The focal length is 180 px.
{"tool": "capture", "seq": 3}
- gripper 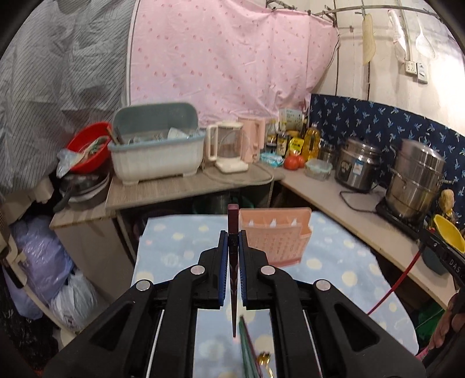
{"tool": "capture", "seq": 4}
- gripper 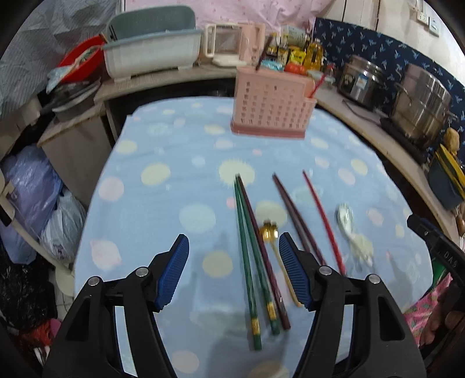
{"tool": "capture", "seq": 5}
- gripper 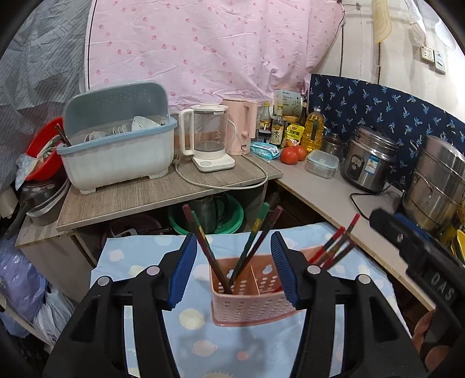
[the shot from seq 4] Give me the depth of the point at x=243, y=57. 72.8 cm
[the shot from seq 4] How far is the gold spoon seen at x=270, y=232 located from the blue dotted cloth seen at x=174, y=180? 16.8 cm
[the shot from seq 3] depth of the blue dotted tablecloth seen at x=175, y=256 44.4 cm
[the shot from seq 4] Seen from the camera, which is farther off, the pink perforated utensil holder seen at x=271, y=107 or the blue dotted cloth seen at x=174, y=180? the pink perforated utensil holder
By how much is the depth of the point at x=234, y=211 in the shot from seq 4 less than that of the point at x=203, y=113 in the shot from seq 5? 31.3 cm
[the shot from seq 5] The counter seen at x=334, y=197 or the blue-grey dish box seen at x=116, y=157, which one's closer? the blue-grey dish box
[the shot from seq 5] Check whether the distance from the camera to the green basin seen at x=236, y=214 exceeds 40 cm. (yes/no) yes
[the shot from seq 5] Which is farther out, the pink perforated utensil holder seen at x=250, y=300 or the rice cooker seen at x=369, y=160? the rice cooker
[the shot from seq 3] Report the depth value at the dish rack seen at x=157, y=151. 62.4 cm
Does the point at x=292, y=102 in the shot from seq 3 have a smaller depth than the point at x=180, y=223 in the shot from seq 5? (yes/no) no
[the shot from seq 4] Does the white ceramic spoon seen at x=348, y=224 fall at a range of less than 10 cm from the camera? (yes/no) no
